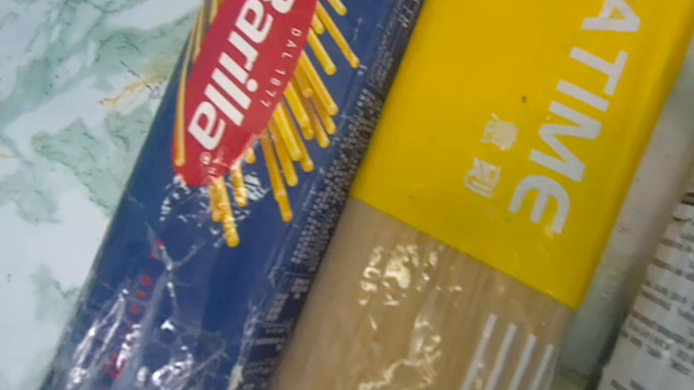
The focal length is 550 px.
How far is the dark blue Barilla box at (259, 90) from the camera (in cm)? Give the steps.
True size ≈ 6.6 cm
Opposite edges: (181, 58), (370, 136)
Size in pixels = sqrt((370 - 181)^2 + (136 - 58)^2) = 204 px
Distance = focal length * true size / size in pixels = 550 * 6.6 / 204 = 17.8 cm
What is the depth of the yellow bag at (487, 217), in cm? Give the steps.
True size ≈ 7.3 cm
Opposite edges: (361, 165), (598, 263)
Size in pixels = sqrt((598 - 361)^2 + (263 - 165)^2) = 256 px
Distance = focal length * true size / size in pixels = 550 * 7.3 / 256 = 15.7 cm
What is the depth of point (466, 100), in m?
0.164
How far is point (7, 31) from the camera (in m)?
0.260
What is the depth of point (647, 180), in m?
0.176
